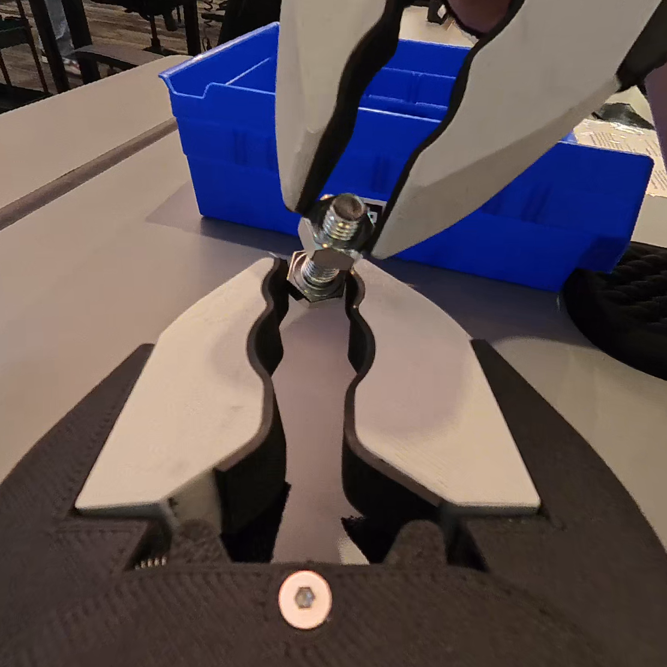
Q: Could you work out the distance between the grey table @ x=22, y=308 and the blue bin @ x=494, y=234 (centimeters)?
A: 28.6
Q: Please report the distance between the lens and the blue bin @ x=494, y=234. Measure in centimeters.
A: 27.7
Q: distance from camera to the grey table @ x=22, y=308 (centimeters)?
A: 24.5
